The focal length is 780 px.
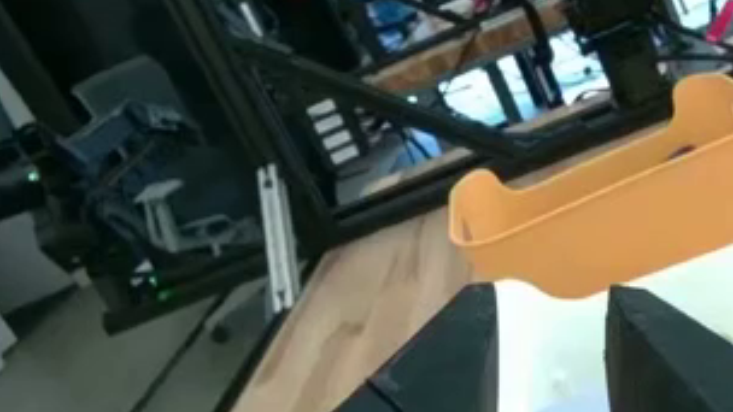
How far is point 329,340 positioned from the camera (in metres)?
0.634

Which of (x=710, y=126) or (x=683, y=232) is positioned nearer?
(x=683, y=232)

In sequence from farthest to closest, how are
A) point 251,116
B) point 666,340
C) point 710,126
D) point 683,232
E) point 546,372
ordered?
point 251,116 → point 710,126 → point 683,232 → point 546,372 → point 666,340

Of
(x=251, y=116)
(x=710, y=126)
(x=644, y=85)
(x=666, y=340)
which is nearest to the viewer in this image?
(x=666, y=340)

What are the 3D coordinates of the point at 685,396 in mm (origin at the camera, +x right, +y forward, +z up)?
(31, 73, -18)

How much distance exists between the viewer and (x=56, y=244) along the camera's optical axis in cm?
89.4

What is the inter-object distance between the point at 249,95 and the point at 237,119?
2.7cm

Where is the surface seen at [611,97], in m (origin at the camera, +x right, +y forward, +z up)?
(0.233, 0.724, 0.104)

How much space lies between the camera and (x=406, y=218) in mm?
810

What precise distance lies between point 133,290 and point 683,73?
0.634 m

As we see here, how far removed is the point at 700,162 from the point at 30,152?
67.7cm

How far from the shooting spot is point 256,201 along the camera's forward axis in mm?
893

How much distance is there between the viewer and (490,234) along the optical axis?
22.28 inches

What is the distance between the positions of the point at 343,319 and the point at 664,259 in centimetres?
28.1

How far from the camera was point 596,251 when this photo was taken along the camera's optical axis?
18.66 inches

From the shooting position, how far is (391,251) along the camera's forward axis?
0.751m

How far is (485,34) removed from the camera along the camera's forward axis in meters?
1.708

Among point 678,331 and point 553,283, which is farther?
point 553,283

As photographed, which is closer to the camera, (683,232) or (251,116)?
(683,232)

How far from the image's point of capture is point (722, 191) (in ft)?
1.471

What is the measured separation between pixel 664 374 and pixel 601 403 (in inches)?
12.64

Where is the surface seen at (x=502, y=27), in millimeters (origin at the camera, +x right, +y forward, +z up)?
(297, 1683, 388)

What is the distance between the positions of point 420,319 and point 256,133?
30.2 centimetres
